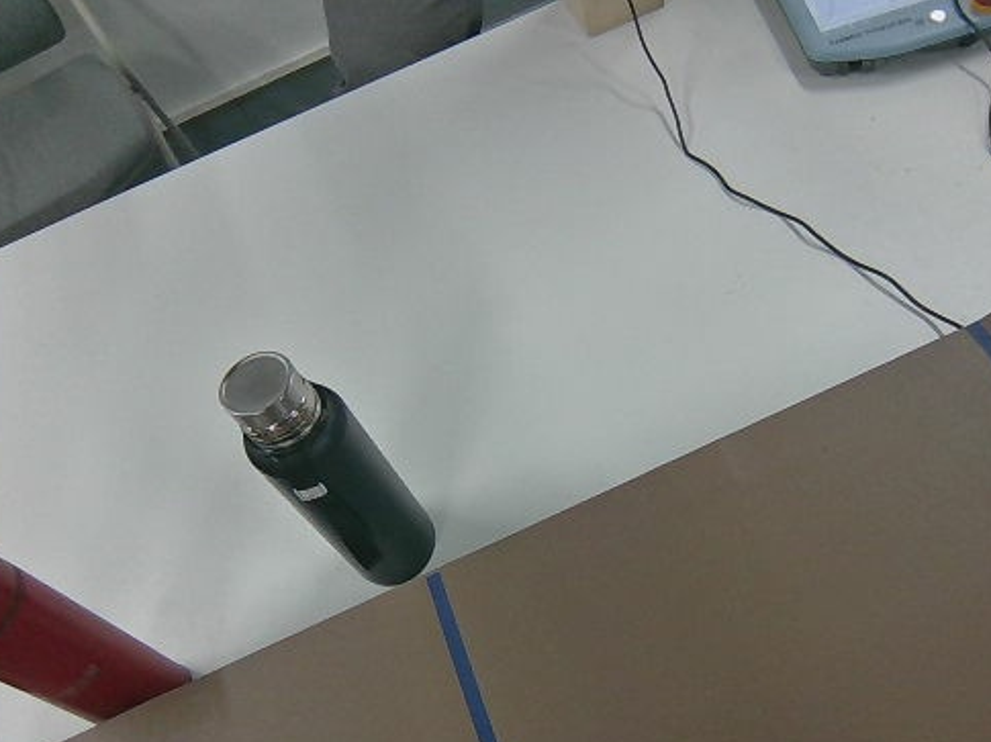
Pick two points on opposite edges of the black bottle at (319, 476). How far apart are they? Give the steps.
Actual size ≈ 6.5 cm
Edges: (293, 502), (364, 432)
Size in the image = √((364 - 293)² + (502 - 432)²) = 100 px
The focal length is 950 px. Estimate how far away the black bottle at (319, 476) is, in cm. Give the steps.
Depth = focal length × actual size / size in the image = 950 × 6.5 / 100 = 61.8 cm
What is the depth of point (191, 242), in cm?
100.1
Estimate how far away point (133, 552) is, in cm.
80.5
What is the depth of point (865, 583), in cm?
56.4
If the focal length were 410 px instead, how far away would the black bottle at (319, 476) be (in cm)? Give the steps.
Depth = focal length × actual size / size in the image = 410 × 6.5 / 100 = 26.6 cm
